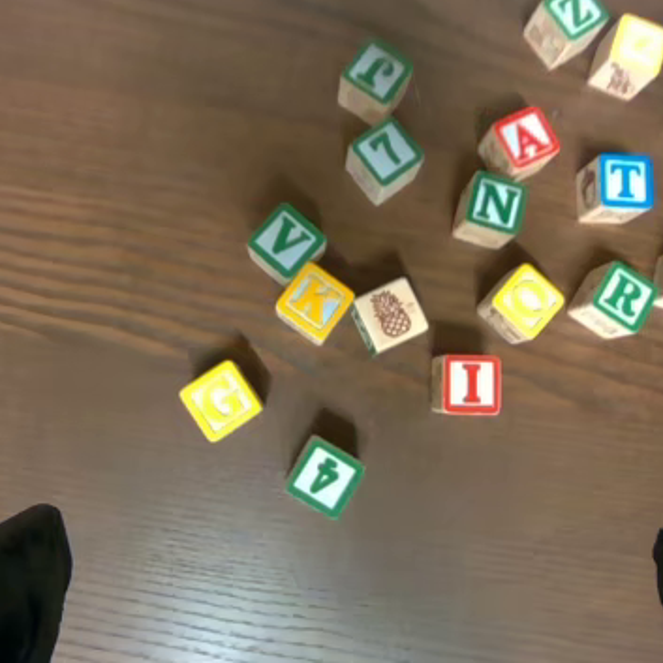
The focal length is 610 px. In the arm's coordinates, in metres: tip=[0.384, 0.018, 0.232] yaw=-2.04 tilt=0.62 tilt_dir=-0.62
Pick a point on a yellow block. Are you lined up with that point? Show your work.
Yellow block: at (530, 299)
Going straight down, the gripper lands at: (307, 458)
Gap right in the image ≈ 0.114 m
Gap up in the image ≈ 0.082 m
Image right, in the arm's axes = (cos(yaw), sin(yaw)) = (cos(-2.04), sin(-2.04)) = (-0.452, -0.892)
Image up, in the arm's axes = (-sin(yaw), cos(yaw)) = (0.892, -0.452)
Move = gap right × image right + gap up × image up = 0.114 × (-0.452, -0.892) + 0.082 × (0.892, -0.452) = (0.022, -0.139) m
Goal = tip + move = (0.384, 0.018) + (0.022, -0.139) = (0.406, -0.121) m
Distance to move = √(0.022² + (-0.139)²) = 0.141 m
Lined up (within 0.02 m)? 0.141 ≥ 0.02, so no
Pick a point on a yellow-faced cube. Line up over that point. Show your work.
Yellow-faced cube: at (222, 400)
Going straight down, the gripper lands at: (307, 458)
Gap right in the image ≈ -0.042 m
Gap up in the image ≈ 0.028 m
Image right, in the arm's axes = (cos(yaw), sin(yaw)) = (cos(-2.04), sin(-2.04)) = (-0.452, -0.892)
Image up, in the arm's axes = (-sin(yaw), cos(yaw)) = (0.892, -0.452)
Move = gap right × image right + gap up × image up = -0.042 × (-0.452, -0.892) + 0.028 × (0.892, -0.452) = (0.044, 0.025) m
Goal = tip + move = (0.384, 0.018) + (0.044, 0.025) = (0.428, 0.043) m
Distance to move = √(0.044² + 0.025²) = 0.051 m
Lined up before the move (within 0.02 m)? 0.051 ≥ 0.02, so no
